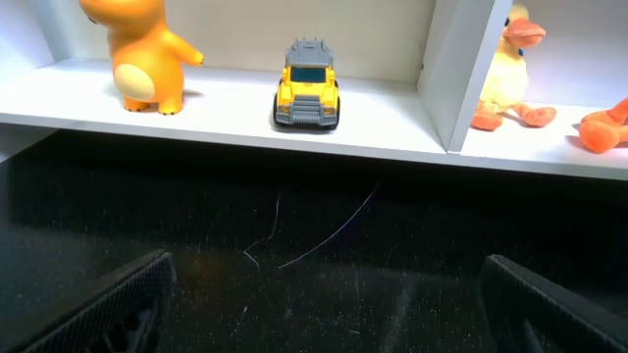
- What does the toy truck at <306, 106> measure across?
A. 2.1 inches
B. 5.5 inches
C. 3.4 inches
- A.
- The soft plush duckling at <502, 94> — depth?
A. 3.7 inches
B. 6.9 inches
C. 13.0 inches
D. 1.9 inches
- C.
